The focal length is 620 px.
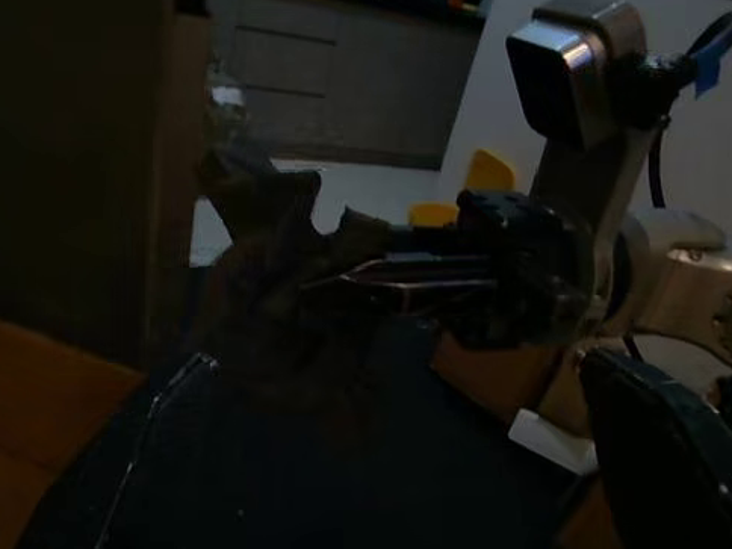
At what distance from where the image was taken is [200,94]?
732 millimetres

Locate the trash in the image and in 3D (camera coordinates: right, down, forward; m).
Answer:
(285,233), at (-0.029, -0.015, 0.222)

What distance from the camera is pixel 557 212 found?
9.66 inches

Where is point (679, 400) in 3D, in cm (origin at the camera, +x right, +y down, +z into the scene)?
(4.4, 1.7, 8.6)

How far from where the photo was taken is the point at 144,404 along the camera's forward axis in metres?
0.08

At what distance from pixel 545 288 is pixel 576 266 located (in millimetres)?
18

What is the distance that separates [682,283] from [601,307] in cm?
5.3

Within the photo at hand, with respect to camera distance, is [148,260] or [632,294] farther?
[148,260]

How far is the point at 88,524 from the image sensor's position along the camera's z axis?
65 millimetres

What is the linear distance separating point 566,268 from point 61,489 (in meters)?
0.21

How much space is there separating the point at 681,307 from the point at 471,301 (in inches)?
4.34

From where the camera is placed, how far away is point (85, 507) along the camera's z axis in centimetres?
6.7

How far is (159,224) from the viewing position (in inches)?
30.94

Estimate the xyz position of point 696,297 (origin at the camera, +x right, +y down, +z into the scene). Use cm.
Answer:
(14.8, 1.0, 27.9)

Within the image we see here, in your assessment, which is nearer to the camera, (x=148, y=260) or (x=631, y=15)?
(x=631, y=15)

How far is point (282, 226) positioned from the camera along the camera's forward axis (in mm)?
222

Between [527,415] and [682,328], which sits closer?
[682,328]

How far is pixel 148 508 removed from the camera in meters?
0.07
